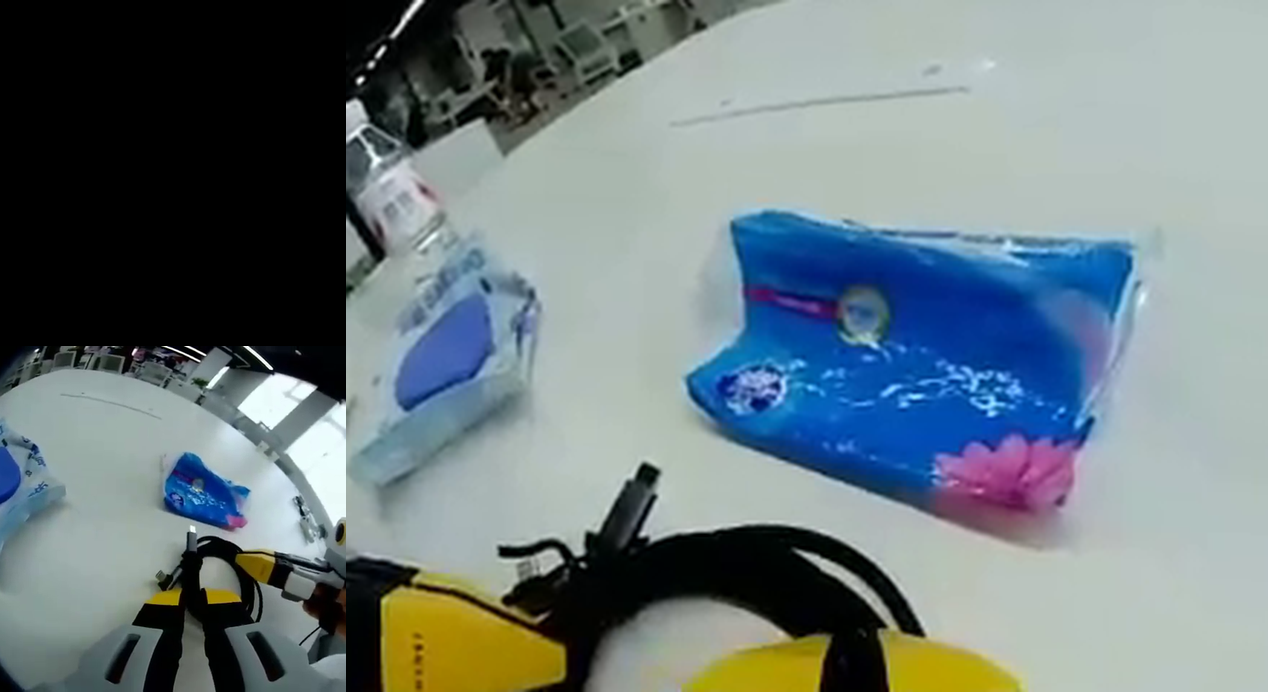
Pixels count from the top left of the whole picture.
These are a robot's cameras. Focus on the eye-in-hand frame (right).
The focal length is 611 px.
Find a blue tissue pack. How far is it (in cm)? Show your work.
Position in the image: (914, 363)
Opposite edges: (871, 490), (943, 233)
Span in pixels = sqrt((943 - 871)**2 + (490 - 233)**2) = 267 px
Physical span ~ 7.7 cm
Distance = focal length * physical span / span in pixels = 611 * 7.7 / 267 = 17.6 cm
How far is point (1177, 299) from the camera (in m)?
0.170
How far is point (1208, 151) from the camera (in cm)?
22.4
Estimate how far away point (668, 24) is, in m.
3.637
